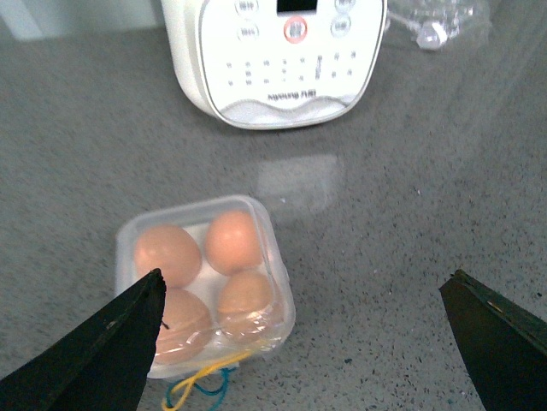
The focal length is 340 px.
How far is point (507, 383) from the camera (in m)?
0.08
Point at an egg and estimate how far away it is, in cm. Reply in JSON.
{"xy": [164, 247], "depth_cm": 20.4}
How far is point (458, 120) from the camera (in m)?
0.38
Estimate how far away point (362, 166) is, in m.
0.33
